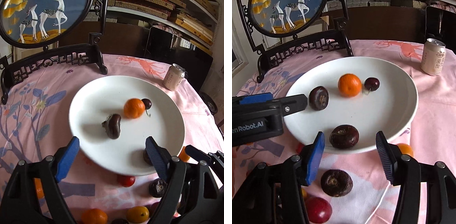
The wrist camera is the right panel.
> Determine whether the cherry near (371, 83) is narrower than 2 cm. Reply YES or NO.
NO.
> Camera-wise, the pink tablecloth near (453, 132) or the drink can near (433, 57), which is closer?
The pink tablecloth.
> the depth at the white plate near (393, 116)?
19.7 cm.
> the depth at the cherry near (371, 83)?
24.0 cm.
